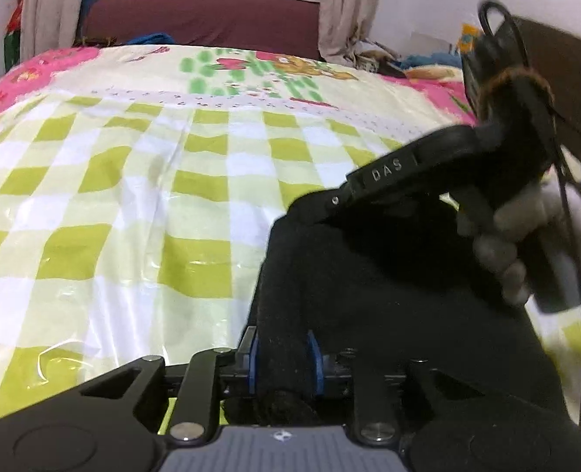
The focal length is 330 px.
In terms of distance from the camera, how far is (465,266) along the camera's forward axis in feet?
0.690

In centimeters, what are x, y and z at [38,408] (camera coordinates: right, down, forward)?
(-5.9, 3.9, 5.0)

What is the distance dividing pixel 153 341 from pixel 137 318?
0.019m

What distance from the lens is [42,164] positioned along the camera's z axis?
0.270 metres

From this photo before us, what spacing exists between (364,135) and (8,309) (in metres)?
0.528

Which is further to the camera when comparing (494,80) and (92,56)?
(92,56)

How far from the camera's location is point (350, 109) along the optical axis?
62.8cm

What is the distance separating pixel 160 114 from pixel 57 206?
0.800ft

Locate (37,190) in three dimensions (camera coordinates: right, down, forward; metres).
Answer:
(-0.241, -0.049, 0.241)

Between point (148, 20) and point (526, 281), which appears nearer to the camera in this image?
point (526, 281)

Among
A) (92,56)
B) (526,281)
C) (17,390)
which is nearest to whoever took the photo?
(17,390)

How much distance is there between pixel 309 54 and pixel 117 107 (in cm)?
172.0

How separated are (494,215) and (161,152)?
0.990ft

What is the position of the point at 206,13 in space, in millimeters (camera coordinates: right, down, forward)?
(-490, -1347, 1572)

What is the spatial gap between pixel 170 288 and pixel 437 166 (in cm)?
16.9

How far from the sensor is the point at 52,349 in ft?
0.472

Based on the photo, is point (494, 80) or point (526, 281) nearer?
point (494, 80)

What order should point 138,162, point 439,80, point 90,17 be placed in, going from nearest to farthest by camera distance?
point 138,162 → point 439,80 → point 90,17

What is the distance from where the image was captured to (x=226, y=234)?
244 millimetres

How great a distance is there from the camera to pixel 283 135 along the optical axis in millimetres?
437

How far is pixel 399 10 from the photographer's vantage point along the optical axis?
179.4 centimetres

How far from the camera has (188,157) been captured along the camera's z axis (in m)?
0.333

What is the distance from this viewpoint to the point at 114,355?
15.1 centimetres
